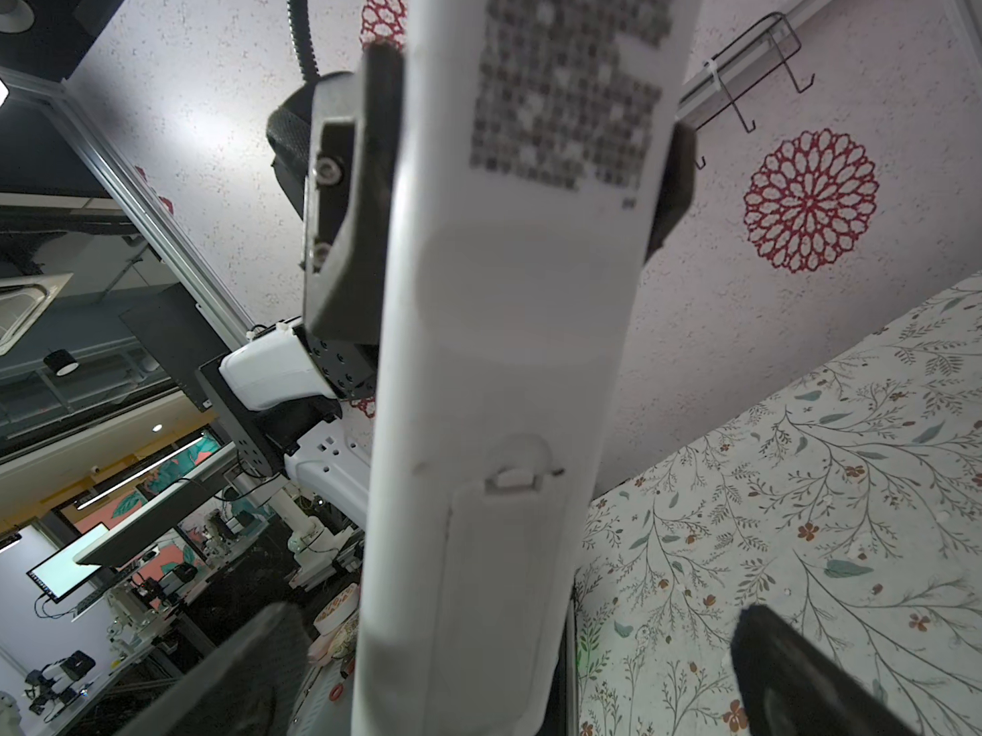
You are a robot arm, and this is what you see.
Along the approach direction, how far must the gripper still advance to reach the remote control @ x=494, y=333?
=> 0.01 metres
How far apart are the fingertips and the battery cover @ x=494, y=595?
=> 0.01 metres
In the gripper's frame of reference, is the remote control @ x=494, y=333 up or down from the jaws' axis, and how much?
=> 0.06 metres up
